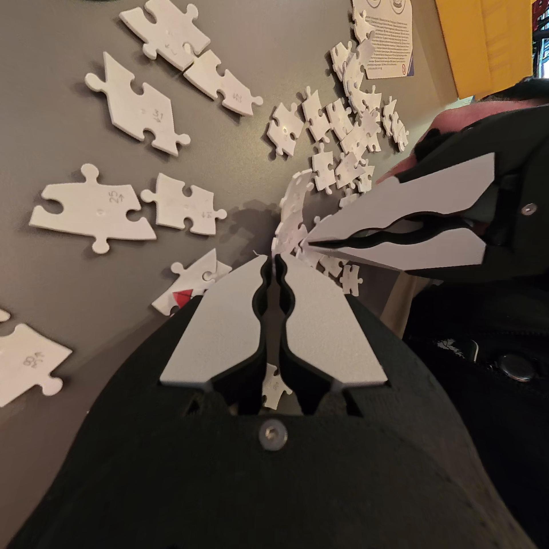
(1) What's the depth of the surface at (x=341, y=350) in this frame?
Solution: 7.1 cm.
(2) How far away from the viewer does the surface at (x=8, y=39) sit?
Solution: 8.0 cm.
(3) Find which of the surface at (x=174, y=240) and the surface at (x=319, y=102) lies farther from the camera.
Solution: The surface at (x=319, y=102).
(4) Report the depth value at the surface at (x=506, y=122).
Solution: 10.3 cm.
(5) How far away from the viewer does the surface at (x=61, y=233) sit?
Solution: 9.0 cm.
